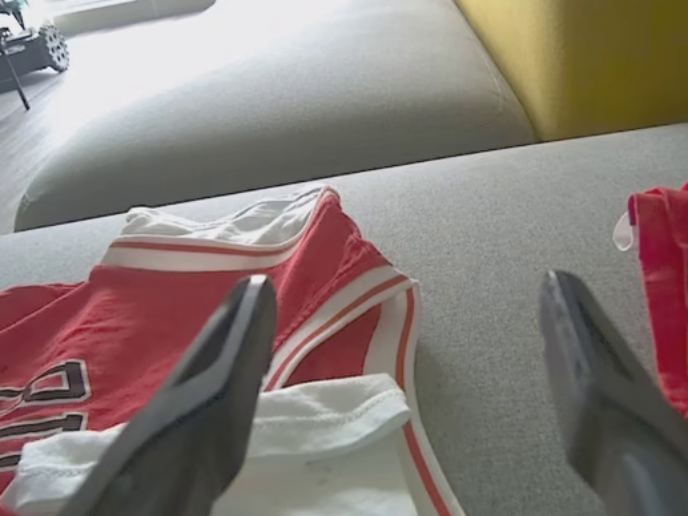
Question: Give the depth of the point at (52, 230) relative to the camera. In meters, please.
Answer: 0.51

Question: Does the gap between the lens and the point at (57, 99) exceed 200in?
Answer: no

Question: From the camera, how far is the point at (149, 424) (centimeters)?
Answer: 8

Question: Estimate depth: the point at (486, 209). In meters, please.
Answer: 0.39

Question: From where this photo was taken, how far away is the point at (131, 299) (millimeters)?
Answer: 352

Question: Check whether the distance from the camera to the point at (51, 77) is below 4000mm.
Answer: yes

